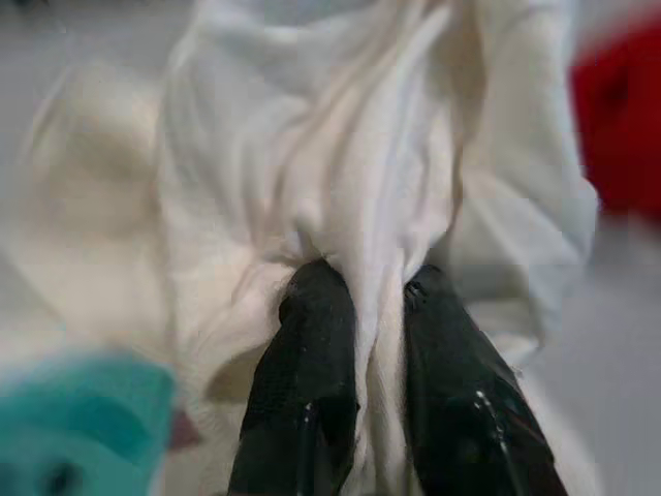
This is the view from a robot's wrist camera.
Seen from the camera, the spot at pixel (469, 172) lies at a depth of 9.1 centimeters.
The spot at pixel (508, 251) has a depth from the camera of 8.5 centimeters.
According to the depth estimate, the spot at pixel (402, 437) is 6.7 centimeters from the camera.
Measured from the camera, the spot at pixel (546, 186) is 8.4 centimeters away.
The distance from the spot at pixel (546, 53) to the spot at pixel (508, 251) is 3.9 centimeters.
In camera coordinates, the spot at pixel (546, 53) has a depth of 7.9 centimeters.
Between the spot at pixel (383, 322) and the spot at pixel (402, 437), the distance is 1.9 centimeters.
